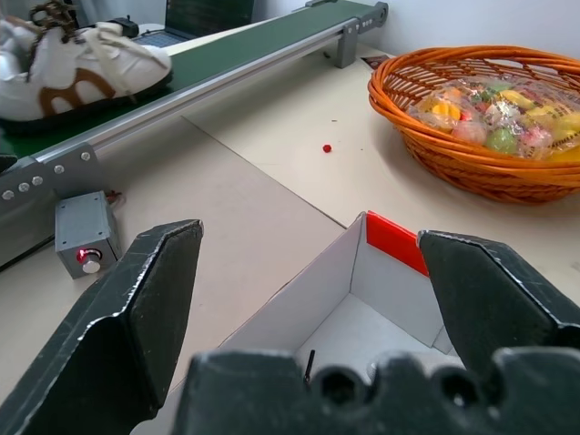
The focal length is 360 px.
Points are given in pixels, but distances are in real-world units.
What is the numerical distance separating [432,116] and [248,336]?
1.002ft

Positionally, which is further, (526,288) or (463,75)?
(463,75)

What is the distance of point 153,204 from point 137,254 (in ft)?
0.943

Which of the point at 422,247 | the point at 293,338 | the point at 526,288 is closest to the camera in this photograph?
the point at 526,288

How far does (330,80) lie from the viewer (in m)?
0.542

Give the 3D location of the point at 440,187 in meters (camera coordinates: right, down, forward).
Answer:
(0.153, -0.030, 0.366)

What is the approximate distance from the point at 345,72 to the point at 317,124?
0.167 metres

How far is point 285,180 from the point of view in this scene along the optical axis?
0.370 m

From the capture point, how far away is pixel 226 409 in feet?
0.130

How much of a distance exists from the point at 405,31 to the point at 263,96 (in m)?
0.288

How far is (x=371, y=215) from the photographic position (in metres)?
0.210

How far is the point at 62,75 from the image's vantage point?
0.285 metres

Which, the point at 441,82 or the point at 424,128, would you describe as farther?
the point at 441,82

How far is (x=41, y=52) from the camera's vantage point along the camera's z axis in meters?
0.267

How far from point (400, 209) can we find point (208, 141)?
0.229 metres

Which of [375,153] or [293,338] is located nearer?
[293,338]

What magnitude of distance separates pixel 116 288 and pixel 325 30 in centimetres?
53.6

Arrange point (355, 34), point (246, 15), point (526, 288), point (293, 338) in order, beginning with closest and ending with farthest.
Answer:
point (526, 288) → point (293, 338) → point (355, 34) → point (246, 15)

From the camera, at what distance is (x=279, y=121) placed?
1.496 ft

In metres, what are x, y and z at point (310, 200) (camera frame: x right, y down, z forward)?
(0.020, -0.016, 0.349)

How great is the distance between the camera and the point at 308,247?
12.03 inches

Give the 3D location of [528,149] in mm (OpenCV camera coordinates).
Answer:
(222, -63, 333)

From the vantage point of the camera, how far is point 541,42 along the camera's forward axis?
47.2 centimetres
